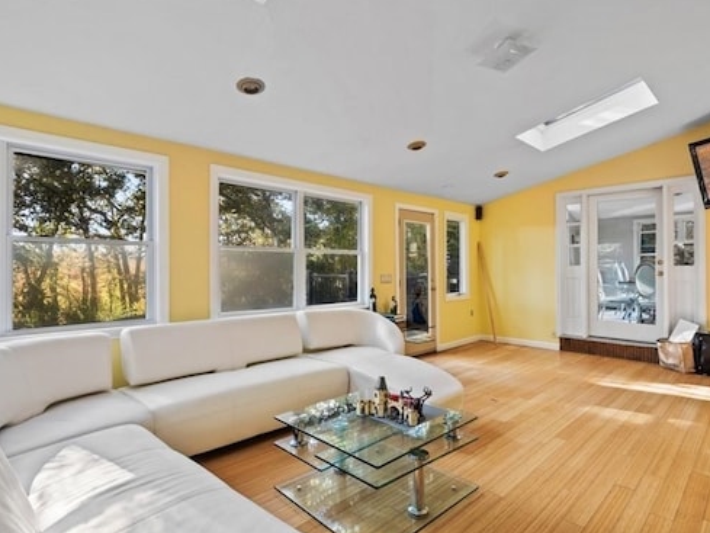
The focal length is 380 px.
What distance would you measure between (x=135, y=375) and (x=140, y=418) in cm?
56

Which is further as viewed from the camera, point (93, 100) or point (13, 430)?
point (93, 100)

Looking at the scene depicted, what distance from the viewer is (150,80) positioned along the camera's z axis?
244 centimetres

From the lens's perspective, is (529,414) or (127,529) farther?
(529,414)

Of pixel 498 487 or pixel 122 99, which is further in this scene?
pixel 122 99

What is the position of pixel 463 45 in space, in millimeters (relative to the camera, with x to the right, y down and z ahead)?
(706, -1415, 2466)

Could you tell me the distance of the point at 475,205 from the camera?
6247 mm

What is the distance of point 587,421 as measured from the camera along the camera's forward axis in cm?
289

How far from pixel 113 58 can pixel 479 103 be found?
259cm

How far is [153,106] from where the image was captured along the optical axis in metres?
2.70

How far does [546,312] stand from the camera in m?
5.52

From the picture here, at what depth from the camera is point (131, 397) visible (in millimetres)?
2389

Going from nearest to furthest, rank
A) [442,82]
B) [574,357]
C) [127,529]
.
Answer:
[127,529]
[442,82]
[574,357]

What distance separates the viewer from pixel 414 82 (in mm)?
2803

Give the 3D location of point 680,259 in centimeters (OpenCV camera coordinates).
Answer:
(398, -8, 451)

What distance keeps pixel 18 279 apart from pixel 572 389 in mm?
4642

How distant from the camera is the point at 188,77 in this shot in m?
2.46

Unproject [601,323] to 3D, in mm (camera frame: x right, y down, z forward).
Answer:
(3409, 785, 5102)

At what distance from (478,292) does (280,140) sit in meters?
4.26

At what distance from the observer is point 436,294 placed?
216 inches

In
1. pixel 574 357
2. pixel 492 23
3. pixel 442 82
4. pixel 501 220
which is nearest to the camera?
pixel 492 23

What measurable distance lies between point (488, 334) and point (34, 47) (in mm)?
6153

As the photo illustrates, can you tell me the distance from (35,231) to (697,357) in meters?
6.24
